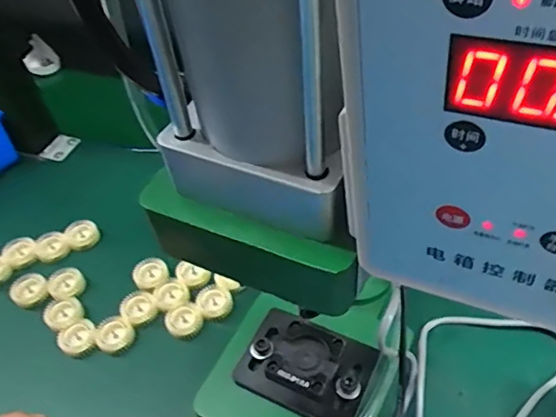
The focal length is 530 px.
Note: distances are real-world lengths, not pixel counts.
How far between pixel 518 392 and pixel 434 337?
0.075 metres

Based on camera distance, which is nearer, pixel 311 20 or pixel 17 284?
pixel 311 20

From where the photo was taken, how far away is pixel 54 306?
0.487 m

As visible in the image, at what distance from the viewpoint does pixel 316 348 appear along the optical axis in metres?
0.388

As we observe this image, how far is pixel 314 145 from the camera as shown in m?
0.180

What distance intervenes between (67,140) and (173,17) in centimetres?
51.0

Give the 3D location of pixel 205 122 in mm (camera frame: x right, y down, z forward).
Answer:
(-27, -32, 200)

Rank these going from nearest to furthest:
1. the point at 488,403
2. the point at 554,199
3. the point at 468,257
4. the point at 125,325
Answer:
the point at 554,199
the point at 468,257
the point at 488,403
the point at 125,325

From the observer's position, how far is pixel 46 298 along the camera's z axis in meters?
0.498

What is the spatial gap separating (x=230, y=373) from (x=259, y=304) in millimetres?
61

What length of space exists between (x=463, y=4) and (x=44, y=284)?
1.582 ft

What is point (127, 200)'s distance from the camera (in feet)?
2.005

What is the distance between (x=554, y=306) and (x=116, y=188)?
51.6cm

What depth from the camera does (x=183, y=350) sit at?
0.468 m

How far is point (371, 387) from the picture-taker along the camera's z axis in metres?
0.372

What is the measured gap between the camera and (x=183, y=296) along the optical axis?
490mm

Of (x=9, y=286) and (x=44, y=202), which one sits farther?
(x=44, y=202)

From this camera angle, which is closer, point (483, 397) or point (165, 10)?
point (165, 10)

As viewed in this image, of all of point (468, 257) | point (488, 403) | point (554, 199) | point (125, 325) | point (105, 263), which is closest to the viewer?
point (554, 199)

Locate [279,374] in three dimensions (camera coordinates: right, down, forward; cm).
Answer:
(0.1, 11.6, 37.3)

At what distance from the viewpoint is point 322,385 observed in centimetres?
36.6

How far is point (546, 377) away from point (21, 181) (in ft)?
1.783

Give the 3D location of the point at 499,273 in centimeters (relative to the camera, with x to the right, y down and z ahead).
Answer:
(6.8, 2.0, 16.3)
